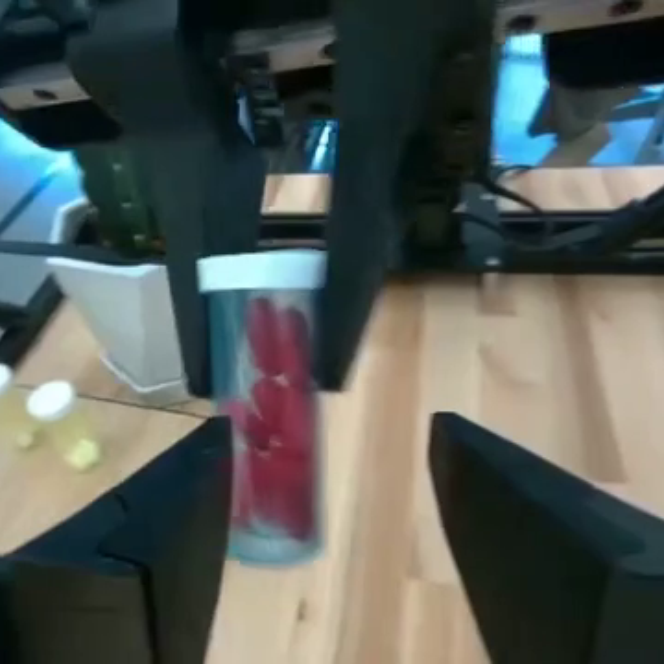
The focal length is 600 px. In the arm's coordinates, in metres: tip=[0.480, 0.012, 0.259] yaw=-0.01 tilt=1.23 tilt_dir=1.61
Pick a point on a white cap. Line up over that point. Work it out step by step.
White cap: at (54, 397)
Spot straight below the gripper: (337, 508)
Error right in the image ≈ -0.164 m
Error up in the image ≈ 0.178 m
Image right, in the arm's axes = (cos(yaw), sin(yaw)) = (cos(-0.01), sin(-0.01)) = (1.000, -0.010)
Image up, in the arm's axes = (-sin(yaw), cos(yaw)) = (0.010, 1.000)
Move = error right · image right + error up · image up = -0.164 · (1.000, -0.010) + 0.178 · (0.010, 1.000) = (-0.162, 0.180) m
Target = tip + move = (0.480, 0.012) + (-0.162, 0.180) = (0.318, 0.192) m
Length of the move = √((-0.162)² + 0.180²) = 0.242 m
Already lined up (within 0.02 m)? 0.242 ≥ 0.02, so no
